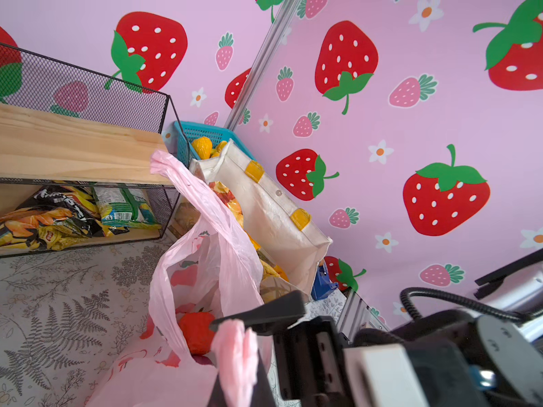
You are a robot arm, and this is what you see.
Query: How far off is the spot at pixel [268, 224] from whoever took this picture? In centimeters, please. No need to be exact.
Result: The depth is 54 cm.
Query: Distance of the spot at pixel [473, 53] from the lens? In centimeters, please. No need to be exact.
Result: The camera is 58 cm from the spot at pixel [473, 53].
Query: Camera distance of the spot at pixel [204, 86]? In centimeters, please. No need to be exact.
Result: Estimated at 70 cm.
